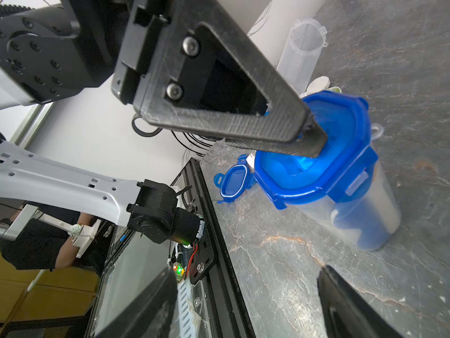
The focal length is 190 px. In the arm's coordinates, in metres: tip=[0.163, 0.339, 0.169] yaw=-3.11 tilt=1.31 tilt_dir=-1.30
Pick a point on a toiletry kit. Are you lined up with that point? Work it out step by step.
Toiletry kit: pixel (362, 231)
Going straight down, the gripper lands at: (357, 317)
Error right in the picture ≈ 0.041 m
Error up in the picture ≈ 0.047 m
Picture right, in the arm's axes = (cos(yaw), sin(yaw)) = (cos(-3.11), sin(-3.11)) = (-1.000, -0.032)
Picture up, in the arm's axes = (-sin(yaw), cos(yaw)) = (0.032, -1.000)
Move = error right · picture right + error up · picture up = 0.041 · (-1.000, -0.032) + 0.047 · (0.032, -1.000) = (-0.039, -0.048) m
Target = tip + move = (0.163, 0.339) + (-0.039, -0.048) = (0.124, 0.291) m
Length of the move = √((-0.039)² + (-0.048)²) = 0.062 m
Lined up (within 0.02 m)? 0.062 ≥ 0.02, so no
